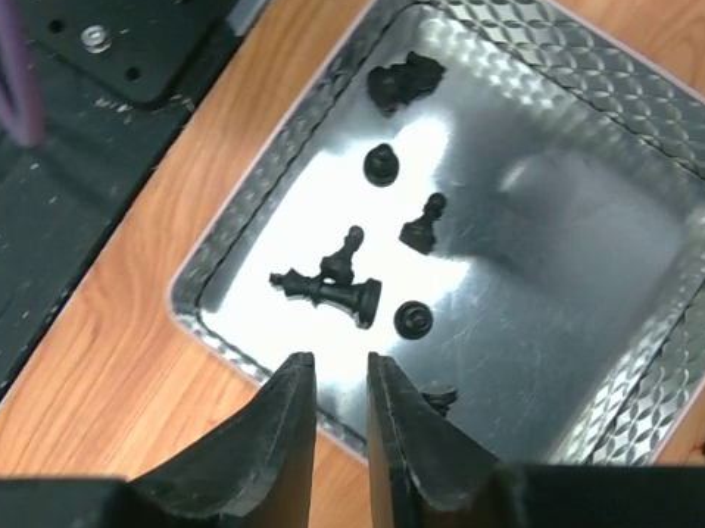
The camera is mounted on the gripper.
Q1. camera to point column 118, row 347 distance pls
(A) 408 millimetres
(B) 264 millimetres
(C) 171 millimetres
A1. (B) 264 millimetres

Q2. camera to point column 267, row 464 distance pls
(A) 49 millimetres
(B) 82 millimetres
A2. (B) 82 millimetres

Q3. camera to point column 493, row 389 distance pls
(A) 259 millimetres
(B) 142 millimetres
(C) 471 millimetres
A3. (A) 259 millimetres

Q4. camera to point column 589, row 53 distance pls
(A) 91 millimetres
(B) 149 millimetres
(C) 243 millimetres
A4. (C) 243 millimetres

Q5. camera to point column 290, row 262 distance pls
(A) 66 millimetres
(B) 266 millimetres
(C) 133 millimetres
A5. (B) 266 millimetres

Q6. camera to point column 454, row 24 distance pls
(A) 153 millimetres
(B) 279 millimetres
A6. (B) 279 millimetres

